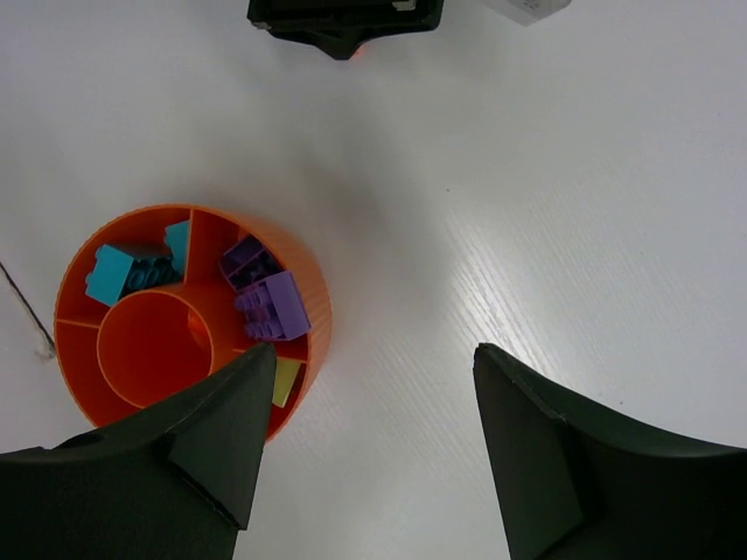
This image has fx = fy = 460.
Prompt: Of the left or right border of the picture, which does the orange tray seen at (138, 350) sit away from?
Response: right

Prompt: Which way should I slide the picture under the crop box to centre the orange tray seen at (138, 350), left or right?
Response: right

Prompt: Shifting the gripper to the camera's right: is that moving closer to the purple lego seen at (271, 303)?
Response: no

